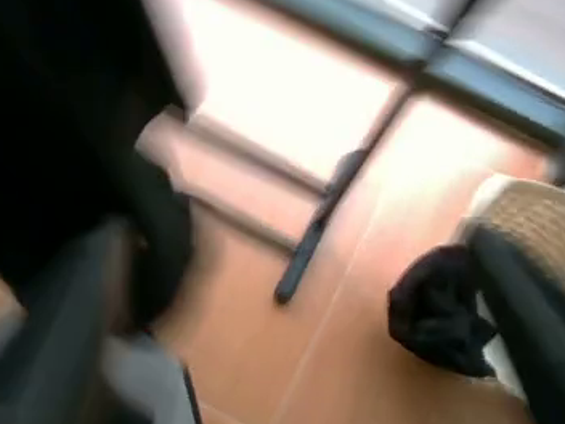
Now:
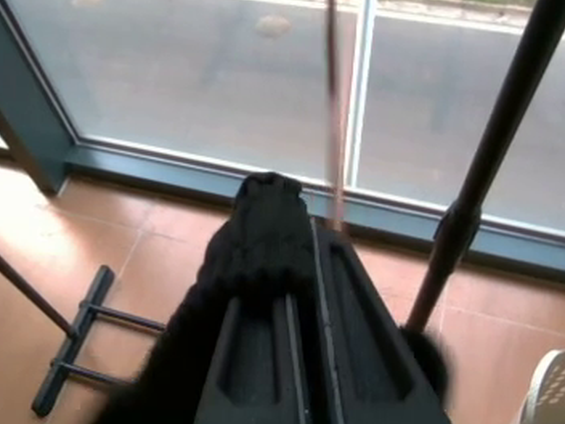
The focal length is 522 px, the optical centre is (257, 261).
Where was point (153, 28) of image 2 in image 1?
out of view
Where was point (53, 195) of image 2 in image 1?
out of view
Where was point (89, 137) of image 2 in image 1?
out of view
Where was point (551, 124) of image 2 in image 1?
out of view
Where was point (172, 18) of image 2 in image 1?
out of view
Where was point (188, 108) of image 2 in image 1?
out of view
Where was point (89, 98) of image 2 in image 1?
out of view
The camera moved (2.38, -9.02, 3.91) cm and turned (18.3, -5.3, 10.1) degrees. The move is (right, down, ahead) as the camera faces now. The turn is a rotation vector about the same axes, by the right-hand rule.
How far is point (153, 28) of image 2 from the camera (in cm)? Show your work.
Same point in image 1: out of view, so can't triangulate
Depth by eye ≈ 117.9 cm
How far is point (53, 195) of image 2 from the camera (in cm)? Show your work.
Same point in image 1: out of view, so can't triangulate
Depth by eye ≈ 161.1 cm
